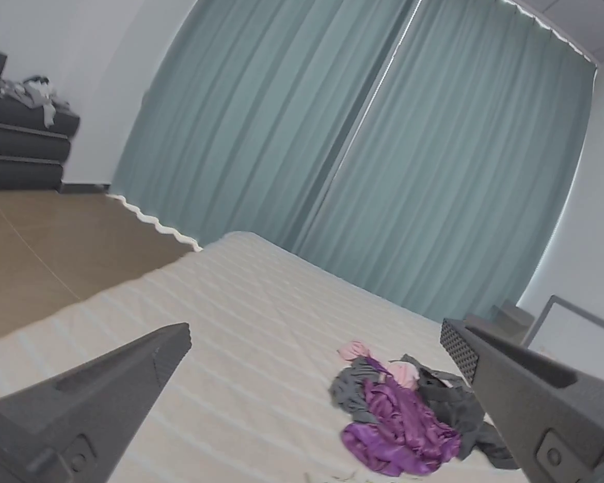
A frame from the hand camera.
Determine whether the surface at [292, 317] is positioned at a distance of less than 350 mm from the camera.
no

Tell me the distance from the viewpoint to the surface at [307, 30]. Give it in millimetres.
1513 mm.

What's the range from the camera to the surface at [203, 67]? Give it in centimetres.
It's roughly 165 cm from the lens.

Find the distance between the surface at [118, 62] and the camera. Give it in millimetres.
The surface at [118, 62] sits about 1338 mm away.

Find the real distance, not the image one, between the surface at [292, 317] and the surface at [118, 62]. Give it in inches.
Somewhere around 75 in.

